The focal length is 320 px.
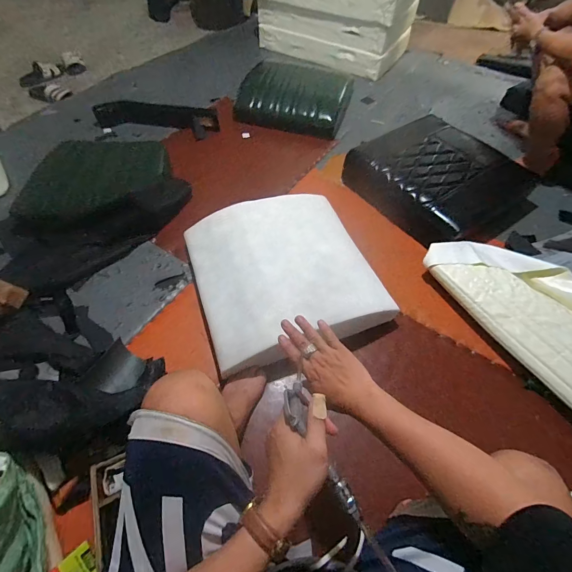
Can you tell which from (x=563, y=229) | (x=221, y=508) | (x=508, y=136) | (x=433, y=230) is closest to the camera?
(x=221, y=508)

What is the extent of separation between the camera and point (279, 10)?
1934 mm

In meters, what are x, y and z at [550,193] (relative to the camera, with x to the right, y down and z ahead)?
(1.027, -0.360, 1.242)

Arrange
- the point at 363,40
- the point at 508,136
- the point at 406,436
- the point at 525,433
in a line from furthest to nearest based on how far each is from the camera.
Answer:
the point at 363,40
the point at 508,136
the point at 525,433
the point at 406,436

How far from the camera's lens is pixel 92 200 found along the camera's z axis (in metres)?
1.098

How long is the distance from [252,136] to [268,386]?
1.165m

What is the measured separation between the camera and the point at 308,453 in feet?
1.208

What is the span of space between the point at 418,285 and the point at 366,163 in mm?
491

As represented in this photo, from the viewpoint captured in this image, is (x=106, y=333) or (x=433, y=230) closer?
(x=106, y=333)

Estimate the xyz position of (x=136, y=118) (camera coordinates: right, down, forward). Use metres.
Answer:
(-0.731, -0.818, 1.557)

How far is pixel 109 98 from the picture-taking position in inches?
62.30

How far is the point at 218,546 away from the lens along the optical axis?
0.354 m

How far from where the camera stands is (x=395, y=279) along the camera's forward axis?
3.421 feet

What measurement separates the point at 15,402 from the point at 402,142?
1390 mm

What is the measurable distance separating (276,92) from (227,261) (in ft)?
3.293

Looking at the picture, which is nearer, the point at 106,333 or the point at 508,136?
the point at 106,333

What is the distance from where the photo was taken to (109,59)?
1.973m

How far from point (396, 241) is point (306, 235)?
362mm

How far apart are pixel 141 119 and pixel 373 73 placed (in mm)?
1267

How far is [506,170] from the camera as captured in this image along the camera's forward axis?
123.4cm

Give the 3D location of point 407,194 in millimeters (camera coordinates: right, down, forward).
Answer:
(420, -316, 1108)

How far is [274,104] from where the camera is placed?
147.9 centimetres

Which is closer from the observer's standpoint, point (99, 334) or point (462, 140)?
point (99, 334)
